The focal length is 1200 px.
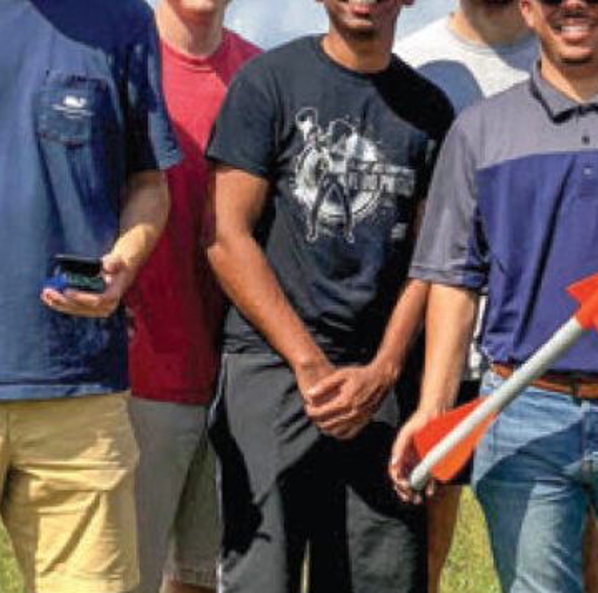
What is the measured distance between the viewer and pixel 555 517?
133 inches

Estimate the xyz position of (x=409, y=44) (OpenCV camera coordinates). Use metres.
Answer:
(0.43, -0.98, 4.64)

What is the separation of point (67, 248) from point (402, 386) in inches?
46.0

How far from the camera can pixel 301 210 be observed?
3756mm

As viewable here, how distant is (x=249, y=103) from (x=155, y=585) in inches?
67.6

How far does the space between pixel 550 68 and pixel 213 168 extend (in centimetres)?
109

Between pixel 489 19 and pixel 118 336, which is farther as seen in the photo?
pixel 489 19

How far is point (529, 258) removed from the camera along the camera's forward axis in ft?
11.2

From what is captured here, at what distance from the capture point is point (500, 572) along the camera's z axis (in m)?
3.56

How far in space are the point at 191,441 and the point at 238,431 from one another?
390 millimetres

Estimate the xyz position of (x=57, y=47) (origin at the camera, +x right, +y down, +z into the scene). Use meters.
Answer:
(-0.64, -0.67, 3.30)

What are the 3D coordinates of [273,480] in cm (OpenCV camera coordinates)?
(-8, 58, 375)

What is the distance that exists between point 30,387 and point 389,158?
1310mm

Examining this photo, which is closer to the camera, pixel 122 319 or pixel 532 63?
pixel 122 319

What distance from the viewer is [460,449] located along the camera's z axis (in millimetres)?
3422

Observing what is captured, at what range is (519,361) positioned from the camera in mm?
3425

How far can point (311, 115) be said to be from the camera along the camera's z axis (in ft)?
12.3

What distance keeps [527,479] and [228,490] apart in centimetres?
100

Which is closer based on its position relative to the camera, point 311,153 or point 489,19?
point 311,153

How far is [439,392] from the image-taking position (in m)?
3.58

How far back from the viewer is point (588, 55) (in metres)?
3.42
